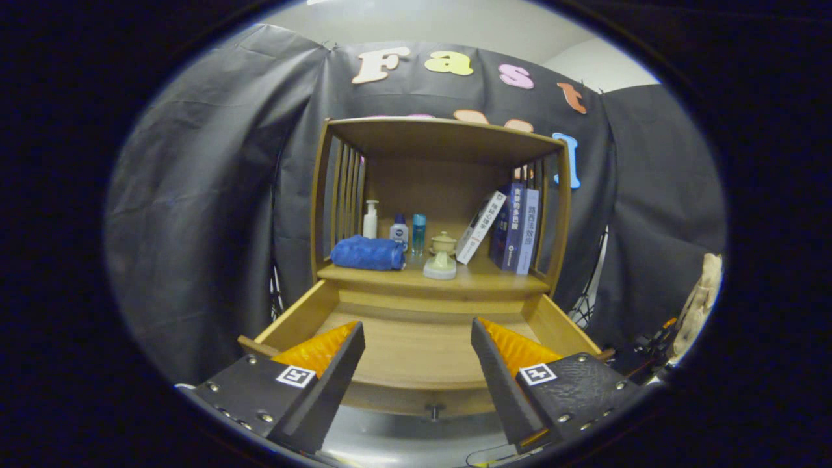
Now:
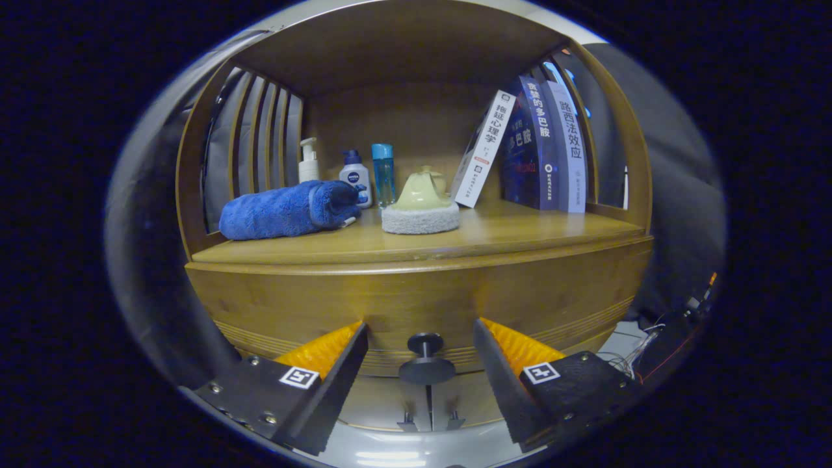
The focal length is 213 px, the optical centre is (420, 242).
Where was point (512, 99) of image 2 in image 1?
[503, 198]
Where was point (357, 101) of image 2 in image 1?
[406, 172]
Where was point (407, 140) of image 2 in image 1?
[435, 209]
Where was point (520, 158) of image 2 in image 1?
[500, 237]
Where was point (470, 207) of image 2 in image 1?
[465, 264]
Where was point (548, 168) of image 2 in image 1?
[511, 248]
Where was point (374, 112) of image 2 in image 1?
[417, 184]
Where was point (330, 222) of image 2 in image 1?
[398, 267]
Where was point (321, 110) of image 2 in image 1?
[377, 169]
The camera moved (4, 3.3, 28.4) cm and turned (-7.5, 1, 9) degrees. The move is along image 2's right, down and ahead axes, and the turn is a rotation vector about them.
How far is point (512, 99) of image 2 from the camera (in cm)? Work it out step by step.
Same point in image 1: (503, 198)
Lens distortion: too large to triangulate
Depth by eye ≈ 25.2 cm
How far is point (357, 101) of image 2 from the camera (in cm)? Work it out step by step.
Same point in image 1: (406, 172)
Lens distortion: too large to triangulate
Depth by eye ≈ 39.1 cm
